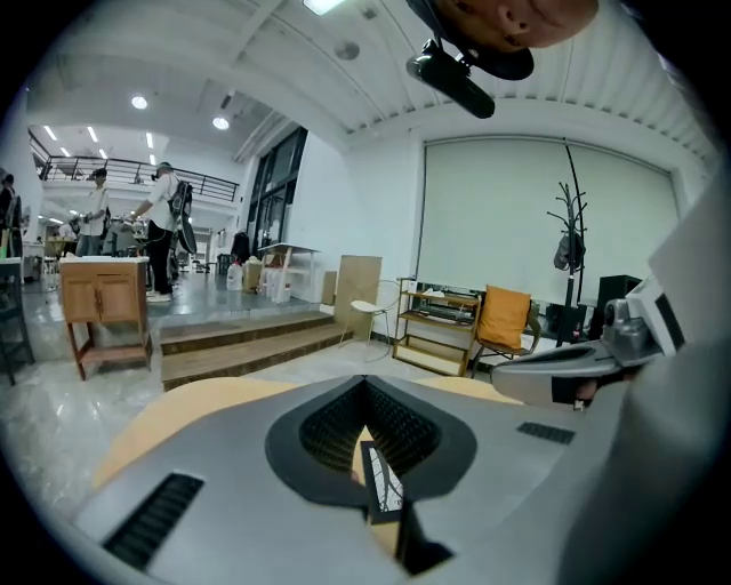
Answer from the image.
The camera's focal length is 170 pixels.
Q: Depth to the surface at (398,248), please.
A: 1.879 m.
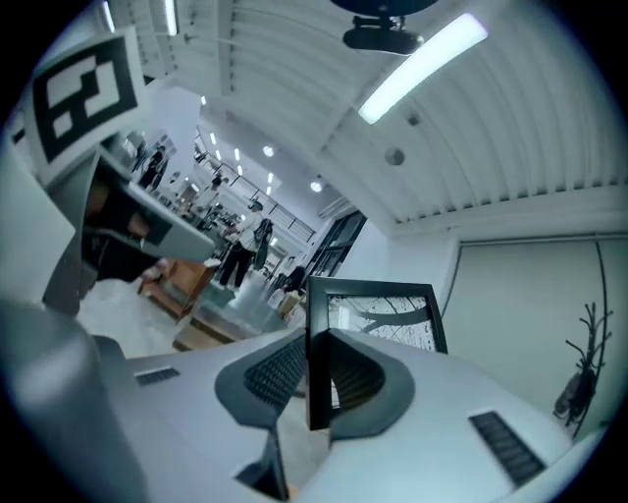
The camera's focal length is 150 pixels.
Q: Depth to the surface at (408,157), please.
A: 1.392 m.
